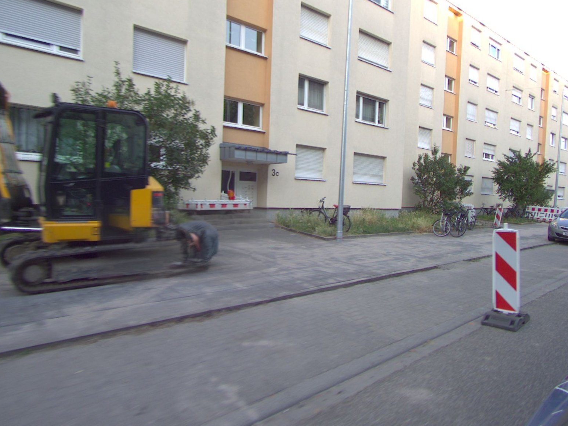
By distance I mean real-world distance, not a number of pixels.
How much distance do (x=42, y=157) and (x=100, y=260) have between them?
1.61m

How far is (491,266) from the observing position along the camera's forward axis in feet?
28.8

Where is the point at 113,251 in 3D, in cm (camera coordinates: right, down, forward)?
(-282, 61, 595)

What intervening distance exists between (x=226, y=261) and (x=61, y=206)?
2.80m

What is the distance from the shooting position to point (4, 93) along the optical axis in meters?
5.67

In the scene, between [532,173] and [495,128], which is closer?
[532,173]

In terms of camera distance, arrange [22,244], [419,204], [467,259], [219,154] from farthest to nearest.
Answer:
[419,204] → [219,154] → [467,259] → [22,244]

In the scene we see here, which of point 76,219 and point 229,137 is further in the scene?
point 229,137

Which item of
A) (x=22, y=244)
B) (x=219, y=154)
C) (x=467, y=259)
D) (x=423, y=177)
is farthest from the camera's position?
(x=423, y=177)

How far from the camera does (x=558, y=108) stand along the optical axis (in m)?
40.3

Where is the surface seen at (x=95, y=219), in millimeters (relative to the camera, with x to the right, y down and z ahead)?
(-2797, 95, 5341)

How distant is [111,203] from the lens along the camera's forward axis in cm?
546

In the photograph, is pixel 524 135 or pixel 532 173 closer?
pixel 532 173

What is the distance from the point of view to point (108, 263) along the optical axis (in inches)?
215

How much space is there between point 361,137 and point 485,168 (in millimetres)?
18647

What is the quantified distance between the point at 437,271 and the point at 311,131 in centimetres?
878

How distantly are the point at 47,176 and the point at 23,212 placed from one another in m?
0.97

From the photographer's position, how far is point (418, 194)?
2476 cm

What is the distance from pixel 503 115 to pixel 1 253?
36.3 meters

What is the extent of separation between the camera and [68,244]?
547 cm

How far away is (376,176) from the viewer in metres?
18.2

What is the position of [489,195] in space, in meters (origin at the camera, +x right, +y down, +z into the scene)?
(17.29, -1.44, 31.14)

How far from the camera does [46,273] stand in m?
4.99
